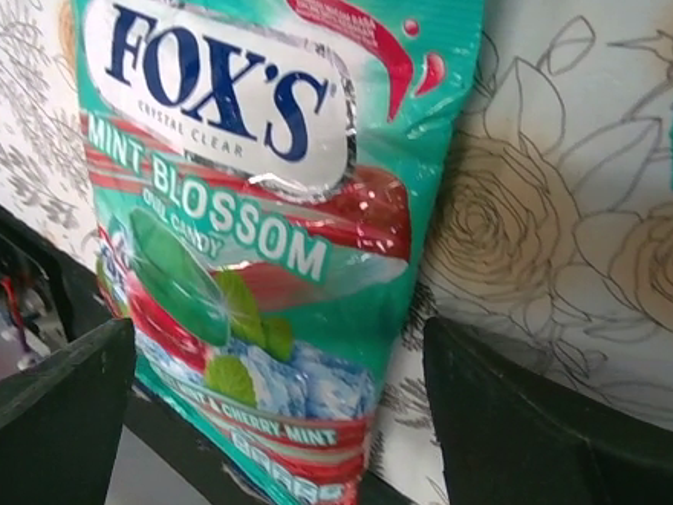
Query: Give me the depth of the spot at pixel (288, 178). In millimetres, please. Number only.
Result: 135
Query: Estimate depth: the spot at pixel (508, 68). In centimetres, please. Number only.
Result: 11.2
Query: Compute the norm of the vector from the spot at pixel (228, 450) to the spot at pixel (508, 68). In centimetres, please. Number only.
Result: 15.9
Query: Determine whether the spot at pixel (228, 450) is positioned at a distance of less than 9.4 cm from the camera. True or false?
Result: False
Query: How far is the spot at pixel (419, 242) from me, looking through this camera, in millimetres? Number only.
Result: 128
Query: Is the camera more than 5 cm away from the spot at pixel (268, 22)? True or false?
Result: True
